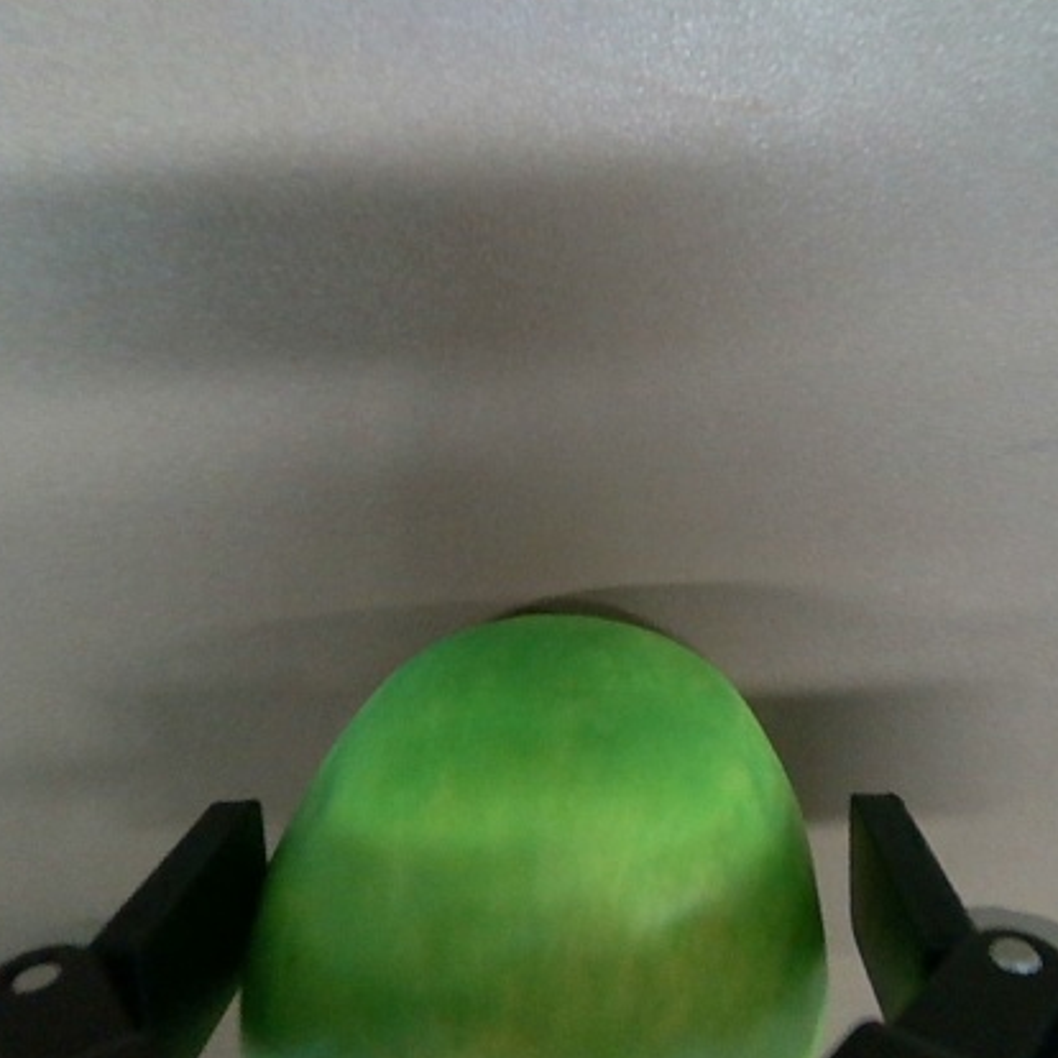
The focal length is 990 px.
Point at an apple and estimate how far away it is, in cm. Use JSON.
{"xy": [543, 862], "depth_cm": 11.3}
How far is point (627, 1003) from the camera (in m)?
0.109
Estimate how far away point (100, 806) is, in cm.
17.7
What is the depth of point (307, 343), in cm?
15.0
